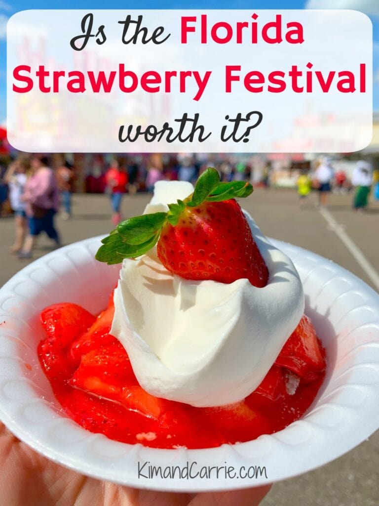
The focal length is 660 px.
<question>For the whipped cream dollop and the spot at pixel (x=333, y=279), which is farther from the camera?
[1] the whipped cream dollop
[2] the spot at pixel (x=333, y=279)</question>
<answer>2</answer>
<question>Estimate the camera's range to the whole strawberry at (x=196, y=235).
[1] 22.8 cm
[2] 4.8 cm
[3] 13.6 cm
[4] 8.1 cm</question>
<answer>1</answer>
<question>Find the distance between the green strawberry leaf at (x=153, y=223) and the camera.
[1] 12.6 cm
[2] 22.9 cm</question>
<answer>2</answer>
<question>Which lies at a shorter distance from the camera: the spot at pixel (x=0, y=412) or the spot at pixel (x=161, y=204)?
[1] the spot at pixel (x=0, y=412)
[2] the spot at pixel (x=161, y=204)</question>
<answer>1</answer>
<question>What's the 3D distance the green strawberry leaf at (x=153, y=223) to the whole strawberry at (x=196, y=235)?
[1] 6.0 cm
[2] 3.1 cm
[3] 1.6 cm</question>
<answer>3</answer>
